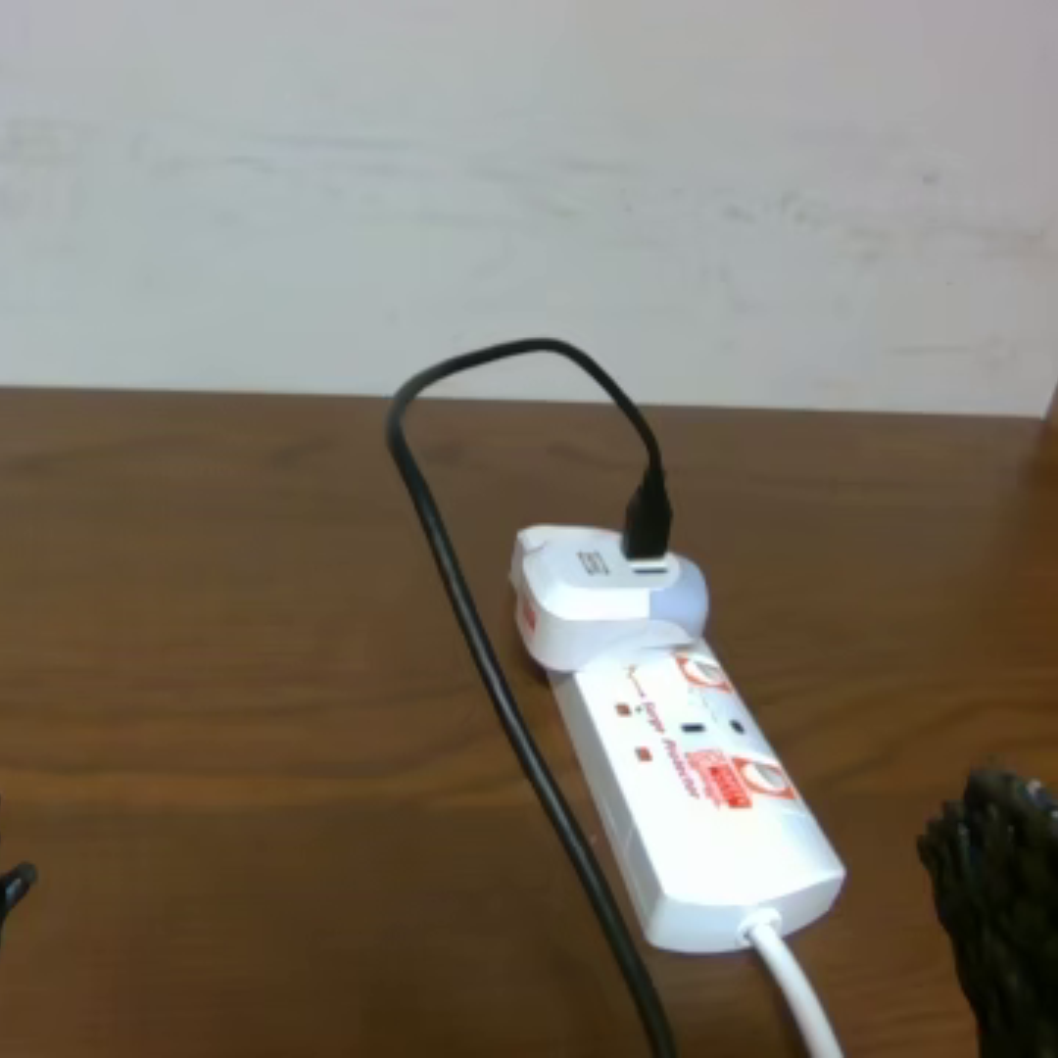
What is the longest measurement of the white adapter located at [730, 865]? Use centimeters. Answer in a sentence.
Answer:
Measured end to end, the white adapter located at [730, 865] is approximately 16 cm.
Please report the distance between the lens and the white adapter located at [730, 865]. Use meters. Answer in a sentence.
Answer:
The white adapter located at [730, 865] has a depth from the camera of 0.28 m.
